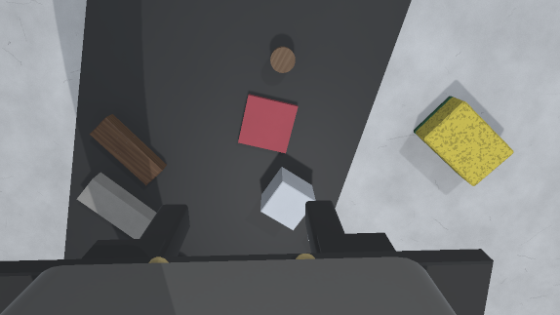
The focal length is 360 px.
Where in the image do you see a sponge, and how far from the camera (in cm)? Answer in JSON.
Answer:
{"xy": [463, 139], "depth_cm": 38.1}

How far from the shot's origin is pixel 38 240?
1.494 feet

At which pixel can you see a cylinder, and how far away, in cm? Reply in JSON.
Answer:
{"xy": [282, 59], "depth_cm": 35.9}

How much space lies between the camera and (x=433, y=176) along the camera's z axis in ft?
1.419

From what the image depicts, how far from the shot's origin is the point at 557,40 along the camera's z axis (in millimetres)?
381

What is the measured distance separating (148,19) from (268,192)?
22.5cm

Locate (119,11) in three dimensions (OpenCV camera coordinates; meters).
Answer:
(-0.165, -0.151, 0.360)

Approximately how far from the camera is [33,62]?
379mm

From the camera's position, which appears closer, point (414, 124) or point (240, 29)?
point (240, 29)

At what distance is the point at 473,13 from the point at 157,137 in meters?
0.366

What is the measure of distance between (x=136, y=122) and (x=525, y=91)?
1.430 feet

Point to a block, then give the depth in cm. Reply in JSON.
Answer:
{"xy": [287, 198], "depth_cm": 38.8}

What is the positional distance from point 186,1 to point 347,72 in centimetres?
18.3

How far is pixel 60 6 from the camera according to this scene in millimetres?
360

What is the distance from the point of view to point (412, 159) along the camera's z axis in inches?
16.72

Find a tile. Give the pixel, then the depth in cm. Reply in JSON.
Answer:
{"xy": [267, 123], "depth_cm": 39.7}

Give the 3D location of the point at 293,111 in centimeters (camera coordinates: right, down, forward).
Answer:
(1.4, -5.1, 39.2)

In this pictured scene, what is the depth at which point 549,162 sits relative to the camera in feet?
1.407

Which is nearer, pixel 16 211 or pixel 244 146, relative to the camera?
pixel 244 146

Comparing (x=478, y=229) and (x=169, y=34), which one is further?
(x=478, y=229)

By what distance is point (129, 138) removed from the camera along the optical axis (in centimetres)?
38.9
